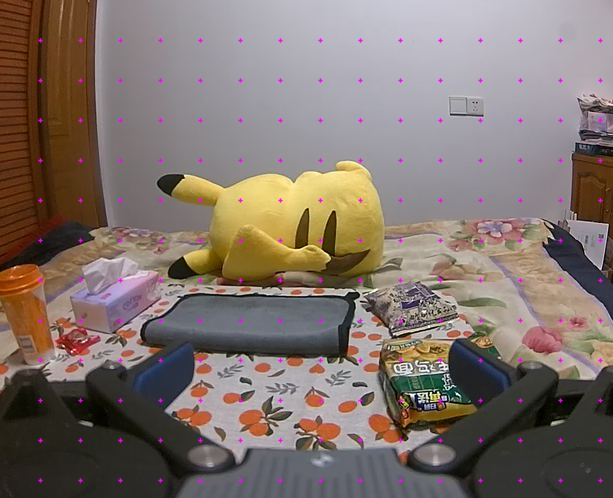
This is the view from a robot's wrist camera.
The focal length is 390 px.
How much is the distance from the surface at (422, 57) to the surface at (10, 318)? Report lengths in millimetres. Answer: 1811 millimeters.
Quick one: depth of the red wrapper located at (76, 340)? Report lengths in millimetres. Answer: 503 millimeters.
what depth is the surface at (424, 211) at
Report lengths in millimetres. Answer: 1793 millimeters.
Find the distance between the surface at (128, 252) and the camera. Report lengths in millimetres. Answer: 1003 millimeters.
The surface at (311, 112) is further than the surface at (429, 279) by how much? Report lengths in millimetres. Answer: 987 millimeters.
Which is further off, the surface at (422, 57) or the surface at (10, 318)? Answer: The surface at (422, 57).
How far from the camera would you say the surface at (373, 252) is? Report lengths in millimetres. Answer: 792 millimeters.
